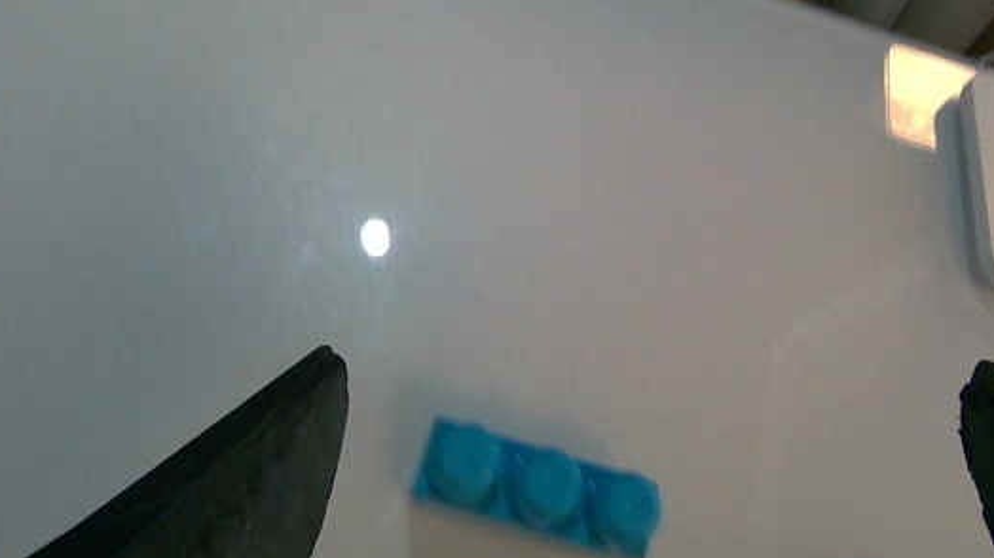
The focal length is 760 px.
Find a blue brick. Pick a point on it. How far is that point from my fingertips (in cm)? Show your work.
Where the fingertips would meet: pixel (645, 380), depth ~ 10.2 cm
Blue brick: pixel (486, 475), depth ~ 32.4 cm
Ahead = object depth - fingertip depth = 32.4 - 10.2 = 22.2 cm
Right of the fingertips ~ -4.9 cm
Down from the fingertips ~ 8.8 cm
Straight-line distance = sqrt(ahead**2 + right**2 + down**2) = sqrt(22.2**2 + (-4.9)**2 + 8.8**2) = 24.4 cm
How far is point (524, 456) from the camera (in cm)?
34.5
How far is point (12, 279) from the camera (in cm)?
37.5
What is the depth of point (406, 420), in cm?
38.6
